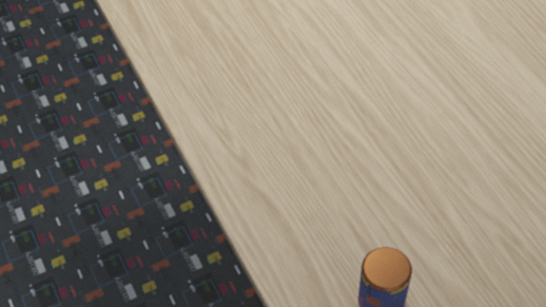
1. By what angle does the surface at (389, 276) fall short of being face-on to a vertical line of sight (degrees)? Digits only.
0
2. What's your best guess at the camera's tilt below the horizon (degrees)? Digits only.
52
